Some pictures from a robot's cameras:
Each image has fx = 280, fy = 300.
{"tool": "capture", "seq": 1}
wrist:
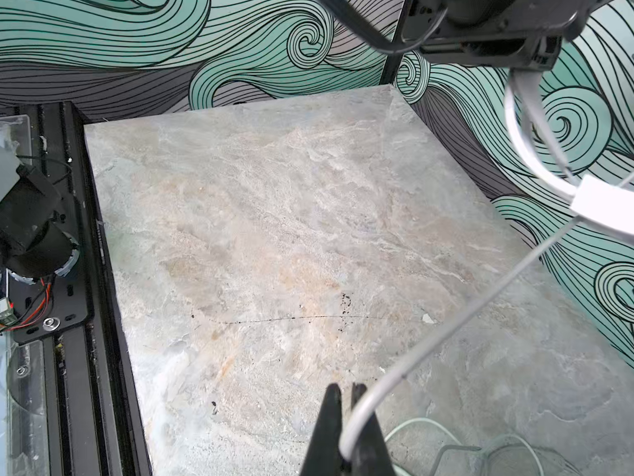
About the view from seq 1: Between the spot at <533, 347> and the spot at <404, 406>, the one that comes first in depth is the spot at <404, 406>.
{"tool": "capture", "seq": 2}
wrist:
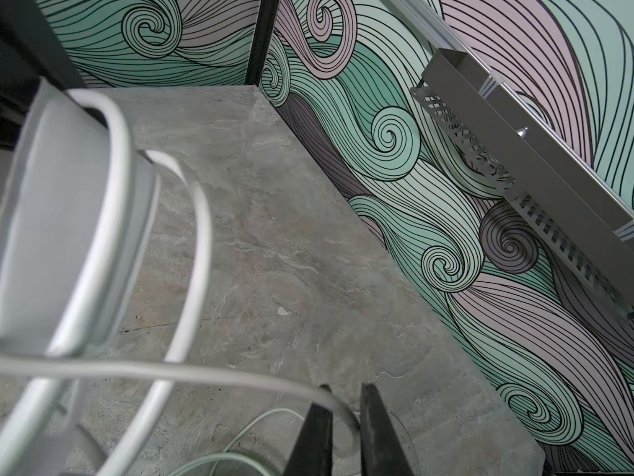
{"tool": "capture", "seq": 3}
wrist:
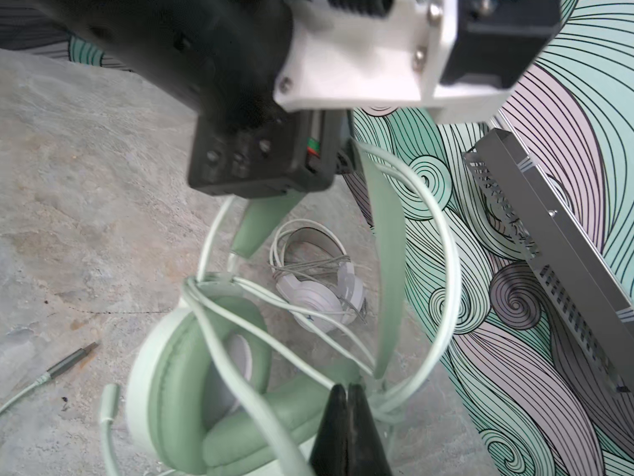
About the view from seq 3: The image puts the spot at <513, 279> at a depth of 558 mm.
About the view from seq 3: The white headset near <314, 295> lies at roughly 477 mm from the camera.
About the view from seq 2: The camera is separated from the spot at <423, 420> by 502 mm.
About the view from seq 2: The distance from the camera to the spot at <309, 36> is 688 mm.
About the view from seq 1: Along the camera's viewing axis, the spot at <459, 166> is 656 mm out.
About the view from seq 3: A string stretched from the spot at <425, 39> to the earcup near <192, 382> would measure 200 mm.
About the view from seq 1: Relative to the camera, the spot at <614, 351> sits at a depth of 465 mm.
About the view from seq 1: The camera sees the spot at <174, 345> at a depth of 391 mm.
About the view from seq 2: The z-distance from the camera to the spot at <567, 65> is 373 mm.
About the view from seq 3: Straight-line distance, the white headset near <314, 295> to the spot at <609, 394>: 567 mm.
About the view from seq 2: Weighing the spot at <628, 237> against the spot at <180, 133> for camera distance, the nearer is the spot at <628, 237>.
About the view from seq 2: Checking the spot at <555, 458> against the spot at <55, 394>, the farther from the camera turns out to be the spot at <555, 458>.
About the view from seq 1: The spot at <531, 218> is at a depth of 566 mm.
